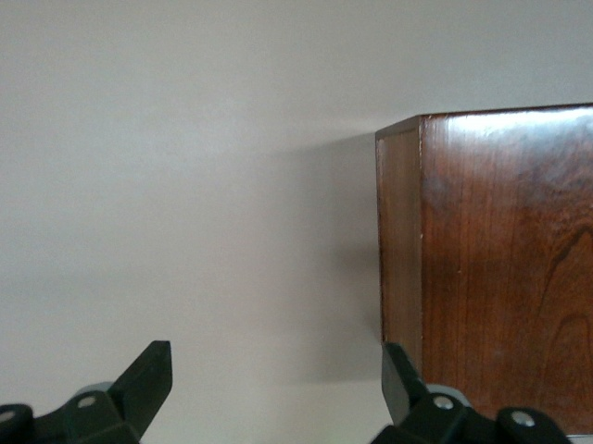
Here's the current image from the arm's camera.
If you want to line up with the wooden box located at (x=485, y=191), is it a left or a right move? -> right
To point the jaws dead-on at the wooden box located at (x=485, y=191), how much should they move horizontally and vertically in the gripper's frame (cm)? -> right: 18.5 cm / up: 7.9 cm
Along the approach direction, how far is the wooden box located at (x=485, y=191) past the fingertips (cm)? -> approximately 18.0 cm
